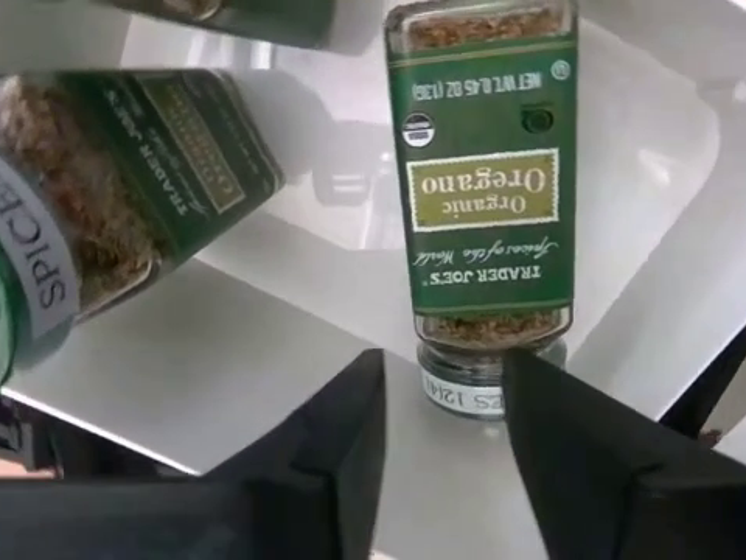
<question>How far is it, along the gripper's heading, from the fingertips to the oregano jar near (482, 171), in inches? Leave out the unit.</question>
<answer>0.8</answer>
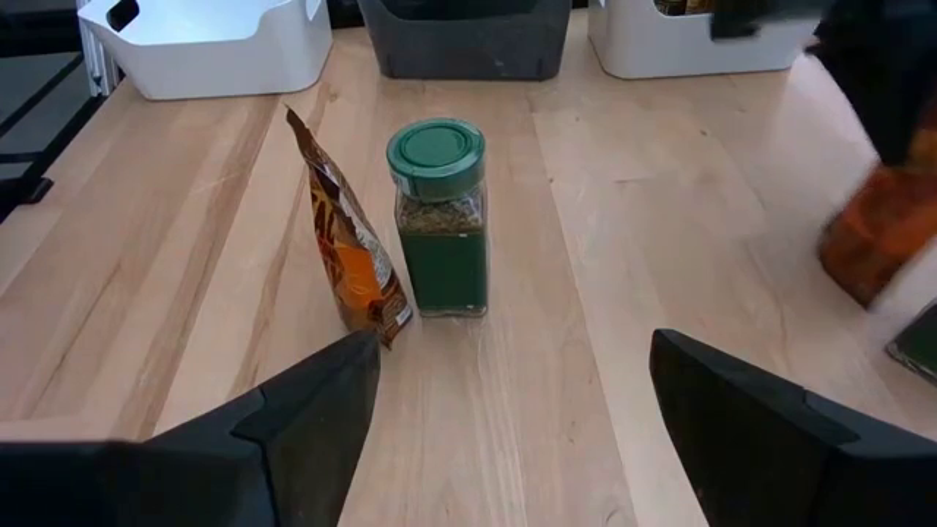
<question>How far is it, along the gripper's heading, from the fingertips to the packet near (352, 251), in inches? Leave out the unit.</question>
<answer>4.1</answer>
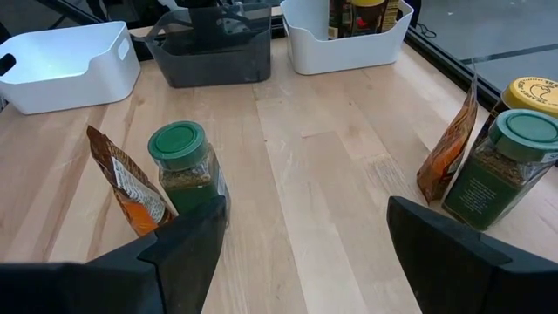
<question>How far is it, along the gripper's heading, from the fingertips to the orange-brown packet near (129, 185), in inches? Leave out the unit.</question>
<answer>3.7</answer>
